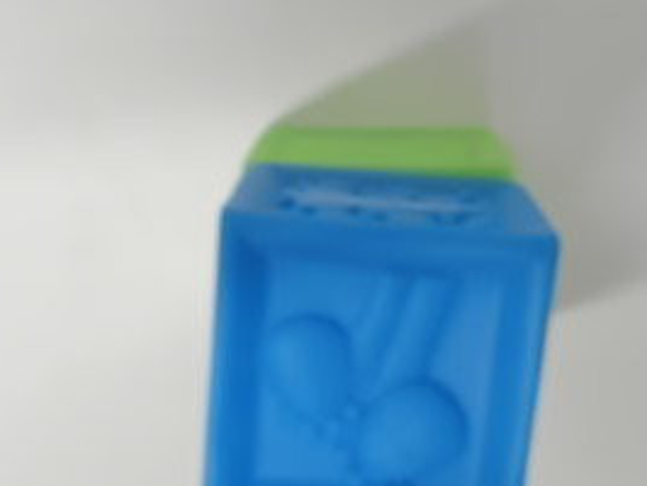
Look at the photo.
Straight-line distance, the spot at (404, 326) to the spot at (319, 292)? (in cm)
1.5 cm.
What depth would a depth sensor at the camera report for the spot at (619, 10)?
A) 28.8 cm
B) 3.4 cm
C) 6.9 cm
D) 14.1 cm
A)
Say how far the spot at (346, 195) is from the spot at (529, 13).
A) 9.3 cm
B) 5.9 cm
A)
Let me check the distance from the spot at (526, 312) to the spot at (619, 10).
A) 54.0 cm
B) 32.6 cm
C) 19.7 cm
D) 11.9 cm
D)
what depth is the spot at (319, 292) at
A) 11.1 cm
B) 19.7 cm
B)
Say which is nearer to the lens: the spot at (526, 312) or the spot at (529, 13).
A) the spot at (526, 312)
B) the spot at (529, 13)
A)
